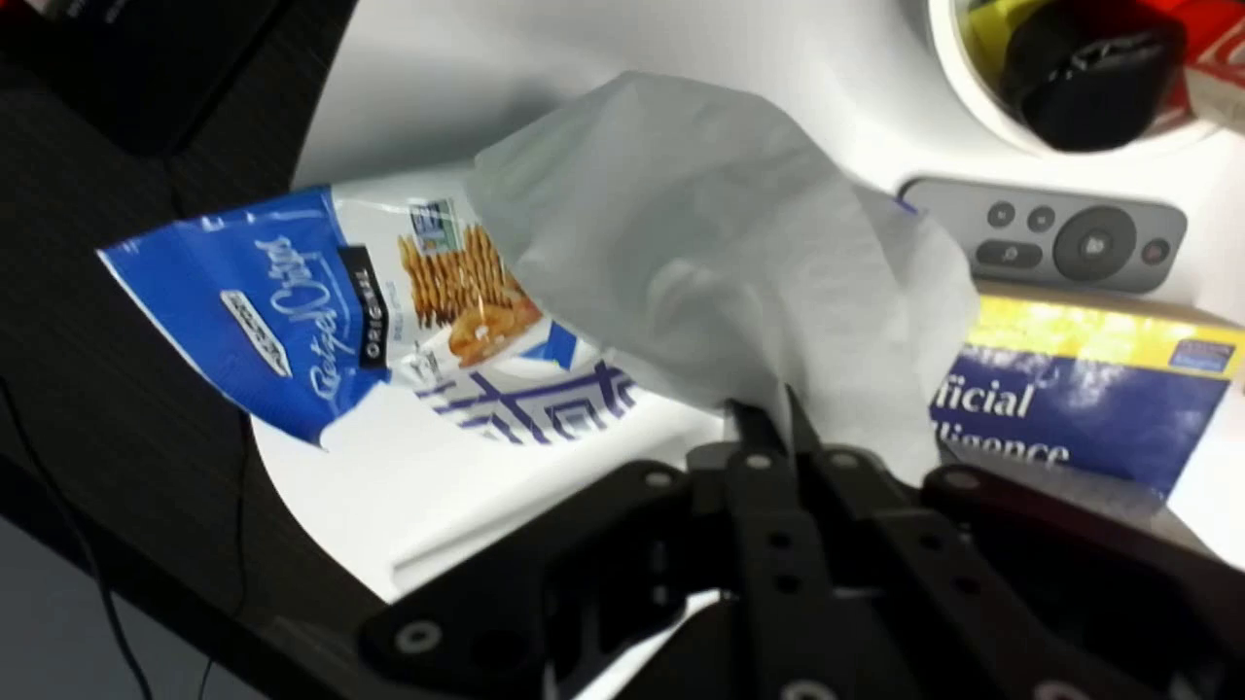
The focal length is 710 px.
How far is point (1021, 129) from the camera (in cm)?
28.1
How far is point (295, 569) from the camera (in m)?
1.521
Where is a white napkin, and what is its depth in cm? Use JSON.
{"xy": [689, 234], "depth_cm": 16.8}
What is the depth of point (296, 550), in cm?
149.9
